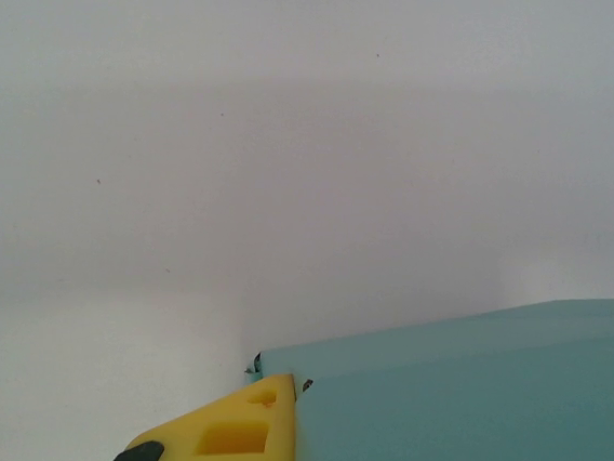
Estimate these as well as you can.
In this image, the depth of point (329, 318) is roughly 22.3 cm.
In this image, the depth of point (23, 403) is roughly 17.7 cm.
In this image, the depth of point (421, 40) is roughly 30.5 cm.
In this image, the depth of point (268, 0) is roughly 28.4 cm.
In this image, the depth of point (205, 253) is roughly 21.8 cm.
